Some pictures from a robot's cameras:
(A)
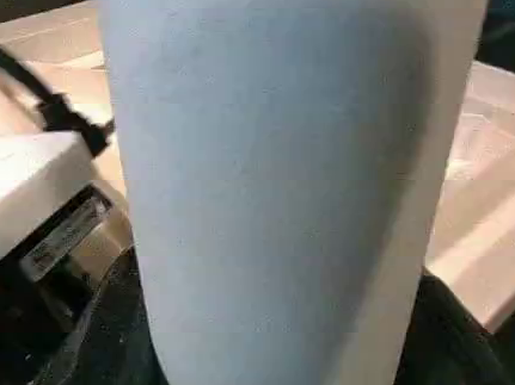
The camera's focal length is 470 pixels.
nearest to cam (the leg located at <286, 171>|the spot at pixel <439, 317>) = the leg located at <286, 171>
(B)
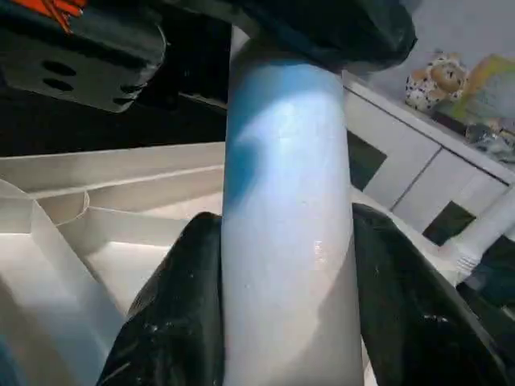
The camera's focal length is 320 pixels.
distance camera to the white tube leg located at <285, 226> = 8 cm
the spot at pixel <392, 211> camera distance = 52 cm
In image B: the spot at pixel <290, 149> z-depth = 9 cm
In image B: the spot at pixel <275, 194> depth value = 9 cm
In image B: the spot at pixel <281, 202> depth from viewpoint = 9 cm
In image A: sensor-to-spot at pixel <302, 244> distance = 5 cm
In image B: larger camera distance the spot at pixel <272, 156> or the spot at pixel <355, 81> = the spot at pixel <355, 81>
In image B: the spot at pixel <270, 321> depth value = 8 cm
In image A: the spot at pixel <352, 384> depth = 7 cm
